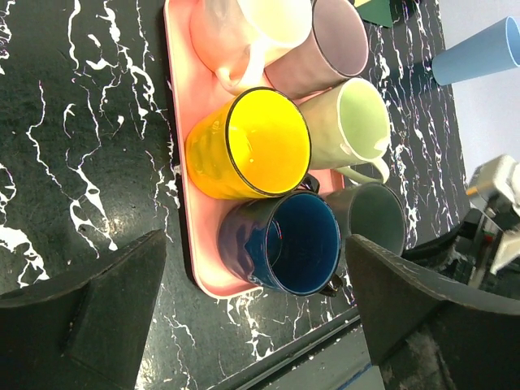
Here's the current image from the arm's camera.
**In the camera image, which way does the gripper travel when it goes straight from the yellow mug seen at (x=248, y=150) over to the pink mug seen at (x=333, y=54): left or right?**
Right

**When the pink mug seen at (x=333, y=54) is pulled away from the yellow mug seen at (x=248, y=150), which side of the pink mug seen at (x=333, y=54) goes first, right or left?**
Right

